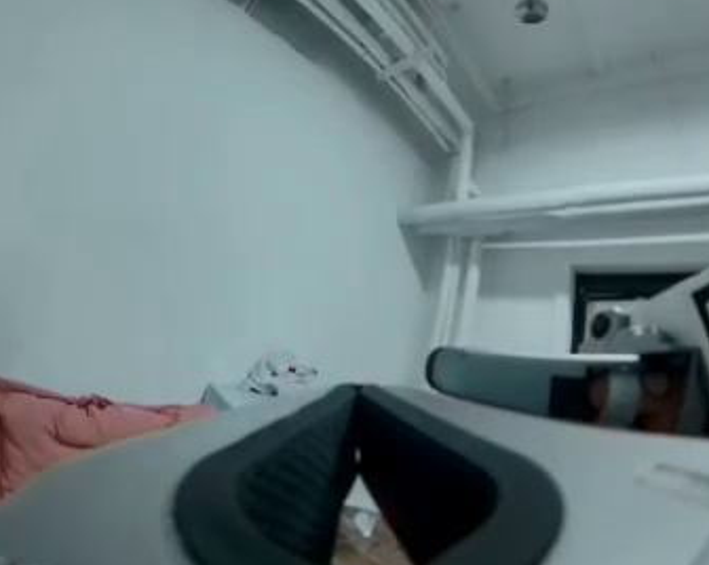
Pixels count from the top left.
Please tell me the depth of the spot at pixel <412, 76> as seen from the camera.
1.85 metres
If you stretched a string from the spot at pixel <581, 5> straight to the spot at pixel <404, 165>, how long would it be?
1.71 metres
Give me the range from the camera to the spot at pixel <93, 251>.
1.01 metres
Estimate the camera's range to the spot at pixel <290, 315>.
1.72 metres
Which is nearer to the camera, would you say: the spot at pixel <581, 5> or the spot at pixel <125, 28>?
the spot at pixel <125, 28>
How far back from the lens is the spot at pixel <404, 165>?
2.40 metres
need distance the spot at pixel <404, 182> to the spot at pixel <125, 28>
2.07 metres
